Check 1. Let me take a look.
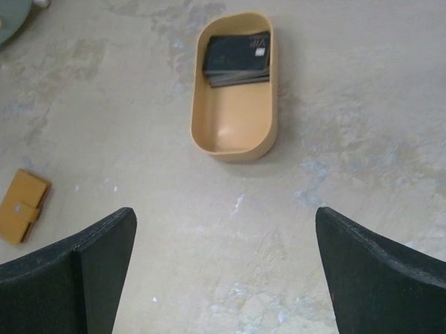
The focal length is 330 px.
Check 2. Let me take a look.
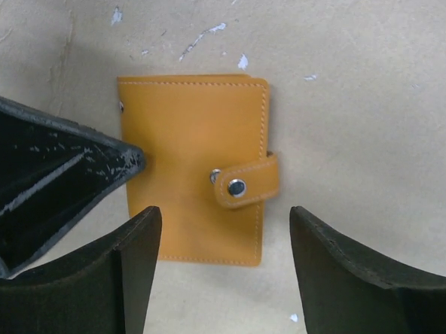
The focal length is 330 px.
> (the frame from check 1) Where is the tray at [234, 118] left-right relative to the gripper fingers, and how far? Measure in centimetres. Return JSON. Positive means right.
{"right_cm": 1.0}
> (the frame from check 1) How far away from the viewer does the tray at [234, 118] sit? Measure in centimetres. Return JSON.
{"value_cm": 42.7}
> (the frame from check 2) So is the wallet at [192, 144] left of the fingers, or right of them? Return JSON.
{"value": "left"}
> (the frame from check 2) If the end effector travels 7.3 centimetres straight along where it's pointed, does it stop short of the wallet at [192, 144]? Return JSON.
{"value": false}
